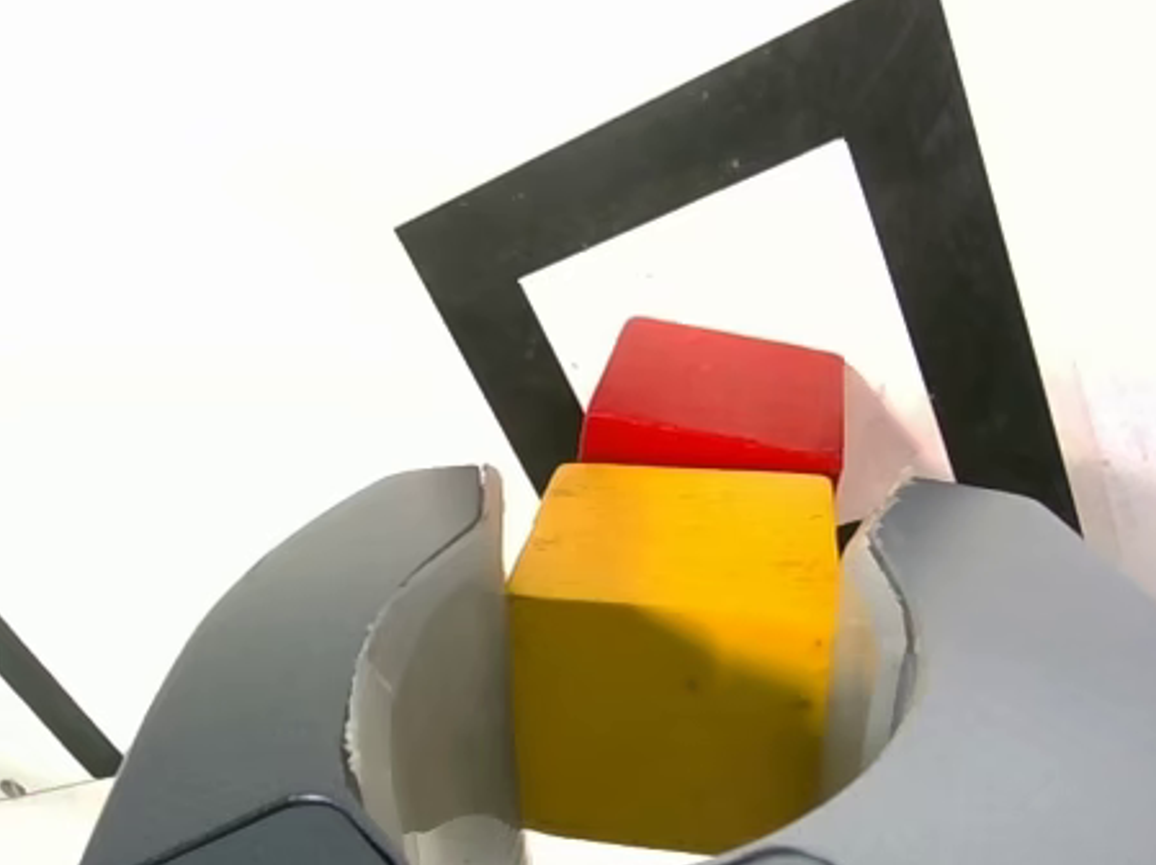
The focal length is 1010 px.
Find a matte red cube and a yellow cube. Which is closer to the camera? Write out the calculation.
Matte red cube: pixel (688, 397), depth ~ 16.1 cm
Yellow cube: pixel (673, 590), depth ~ 11.5 cm
Comparison: 11.5 < 16.1
Closer: yellow cube
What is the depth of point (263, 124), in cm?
18.4
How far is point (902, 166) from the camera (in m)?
0.160
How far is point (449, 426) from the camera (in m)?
0.211
